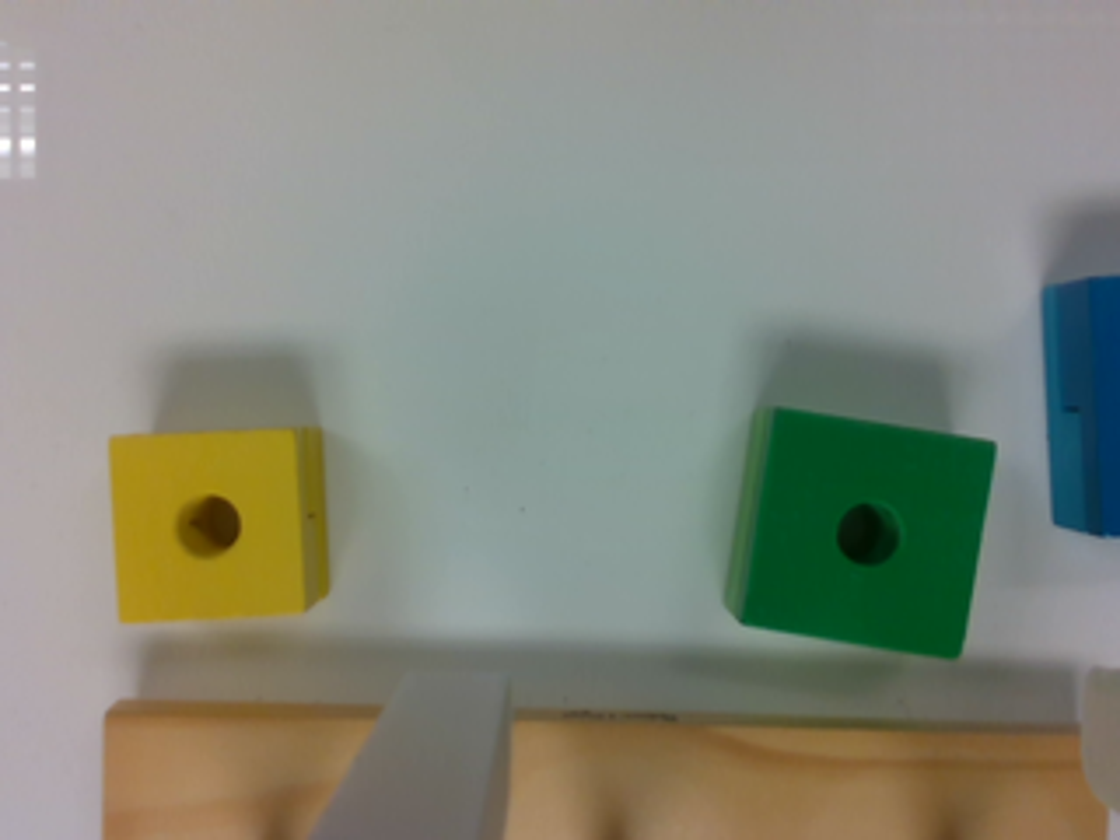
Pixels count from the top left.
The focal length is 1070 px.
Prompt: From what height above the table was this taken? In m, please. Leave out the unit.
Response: 0.305

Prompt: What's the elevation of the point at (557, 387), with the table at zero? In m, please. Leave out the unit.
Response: 0.000

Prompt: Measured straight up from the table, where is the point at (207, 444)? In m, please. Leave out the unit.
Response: 0.027

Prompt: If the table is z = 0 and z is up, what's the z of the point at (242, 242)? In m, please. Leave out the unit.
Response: 0.000

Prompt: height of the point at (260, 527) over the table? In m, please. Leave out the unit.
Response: 0.027

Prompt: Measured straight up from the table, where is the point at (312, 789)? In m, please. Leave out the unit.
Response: 0.015

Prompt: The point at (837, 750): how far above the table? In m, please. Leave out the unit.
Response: 0.017

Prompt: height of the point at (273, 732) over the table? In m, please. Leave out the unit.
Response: 0.015

